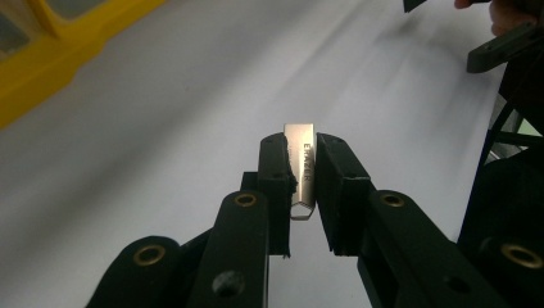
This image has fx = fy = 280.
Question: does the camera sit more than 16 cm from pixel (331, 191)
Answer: No.

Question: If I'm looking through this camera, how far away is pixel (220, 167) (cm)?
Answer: 18.8 cm.

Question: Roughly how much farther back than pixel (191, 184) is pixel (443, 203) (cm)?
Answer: 6.2 cm.

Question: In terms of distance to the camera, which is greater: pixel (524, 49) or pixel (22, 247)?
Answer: Pixel (524, 49).

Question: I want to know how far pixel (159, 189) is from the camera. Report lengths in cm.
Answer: 17.1 cm.

